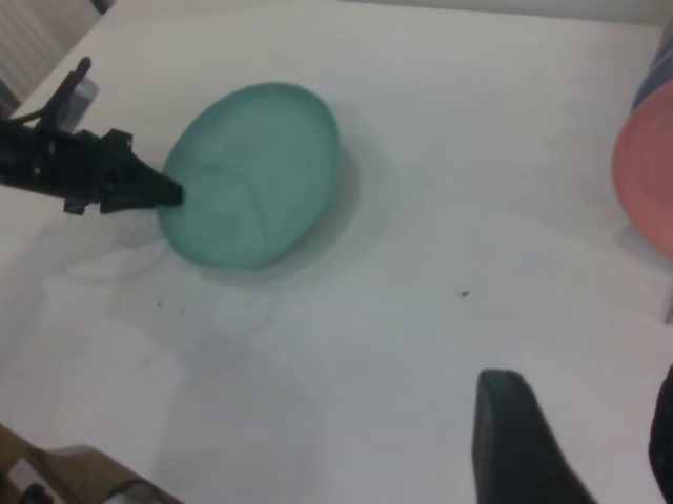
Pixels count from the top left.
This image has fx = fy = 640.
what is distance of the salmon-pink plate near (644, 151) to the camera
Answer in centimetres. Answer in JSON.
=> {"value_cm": 42.0}
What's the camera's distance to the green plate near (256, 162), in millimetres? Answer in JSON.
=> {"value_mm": 686}
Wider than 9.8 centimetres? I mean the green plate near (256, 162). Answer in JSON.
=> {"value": true}
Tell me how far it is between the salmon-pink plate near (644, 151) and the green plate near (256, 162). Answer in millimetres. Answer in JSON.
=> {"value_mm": 391}
